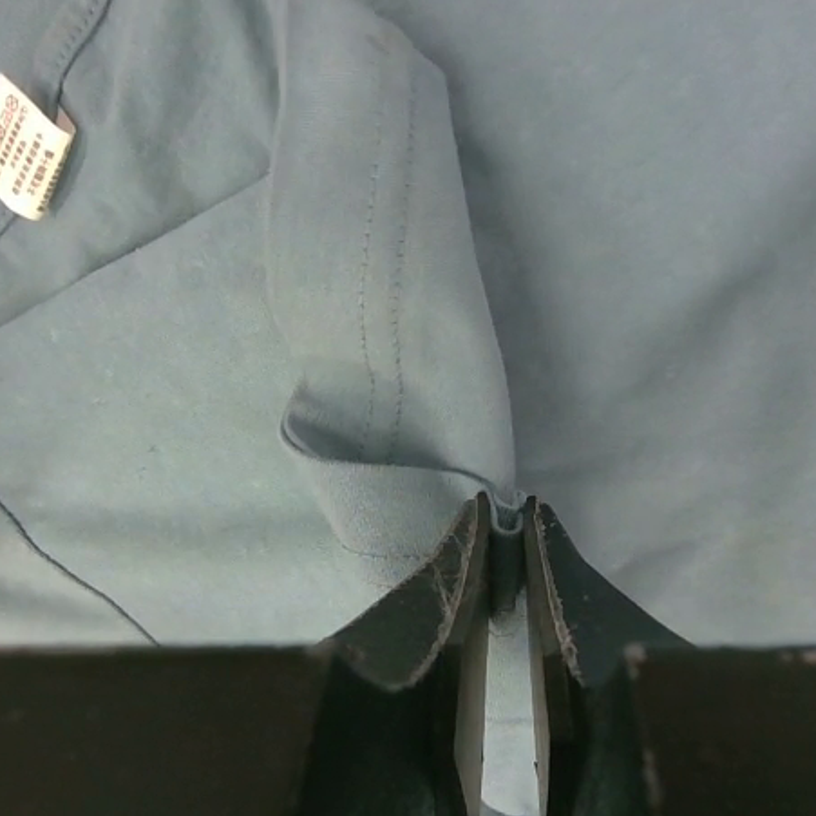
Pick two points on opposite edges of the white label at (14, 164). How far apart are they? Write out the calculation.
Physical size: about 2.5 cm
Endpoints: (1, 202), (37, 105)
Apparent size = sqrt((37 - 1)^2 + (202 - 105)^2) = 103 px
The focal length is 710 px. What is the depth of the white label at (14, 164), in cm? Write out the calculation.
Depth = focal length * physical size / apparent size = 710 * 2.5 / 103 = 17.2 cm
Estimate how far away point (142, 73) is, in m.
0.163
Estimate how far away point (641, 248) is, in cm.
16.0
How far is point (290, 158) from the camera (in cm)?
15.1
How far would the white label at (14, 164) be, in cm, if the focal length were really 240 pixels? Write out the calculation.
Depth = focal length * physical size / apparent size = 240 * 2.5 / 103 = 5.8 cm
